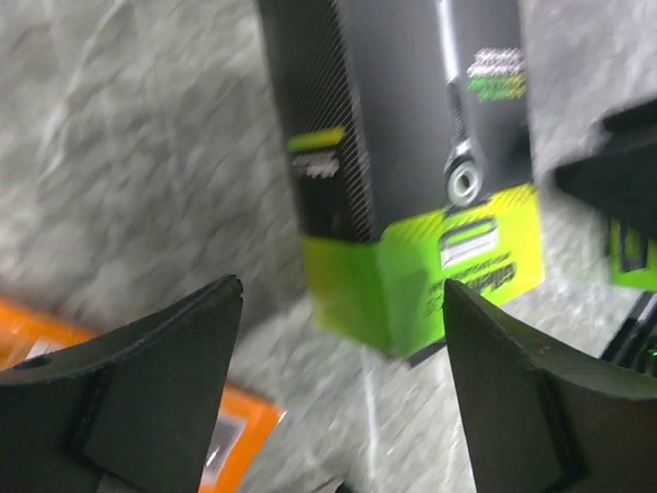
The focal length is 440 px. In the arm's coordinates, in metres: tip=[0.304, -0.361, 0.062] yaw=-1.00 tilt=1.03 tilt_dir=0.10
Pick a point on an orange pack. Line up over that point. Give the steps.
Orange pack: pixel (30, 333)
Spot straight below the gripper: (278, 275)
Gap right in the image ~ -0.086 m
Gap up in the image ~ -0.011 m
Image right, in the arm's axes = (cos(yaw), sin(yaw)) = (cos(-1.00), sin(-1.00)) = (0.540, -0.841)
Image up, in the arm's axes = (-sin(yaw), cos(yaw)) = (0.841, 0.540)
Move = gap right * image right + gap up * image up = -0.086 * (0.540, -0.841) + (-0.011) * (0.841, 0.540) = (-0.056, 0.066) m
Goal = tip + move = (0.304, -0.361) + (-0.056, 0.066) = (0.248, -0.295) m
Length of the move = sqrt((-0.056)**2 + 0.066**2) = 0.087 m
Lined up before the move (within 0.02 m)? 0.087 >= 0.02, so no
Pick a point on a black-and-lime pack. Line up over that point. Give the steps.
Black-and-lime pack: pixel (396, 57)
Spot straight below the gripper: (278, 275)
Gap right in the image ~ 0.013 m
Gap up in the image ~ 0.078 m
Image right, in the arm's axes = (cos(yaw), sin(yaw)) = (cos(-1.00), sin(-1.00)) = (0.540, -0.841)
Image up, in the arm's axes = (-sin(yaw), cos(yaw)) = (0.841, 0.540)
Move = gap right * image right + gap up * image up = 0.013 * (0.540, -0.841) + 0.078 * (0.841, 0.540) = (0.073, 0.031) m
Goal = tip + move = (0.304, -0.361) + (0.073, 0.031) = (0.377, -0.330) m
Length of the move = sqrt(0.073**2 + 0.031**2) = 0.079 m
Lined up before the move (within 0.02 m)? 0.079 >= 0.02, so no
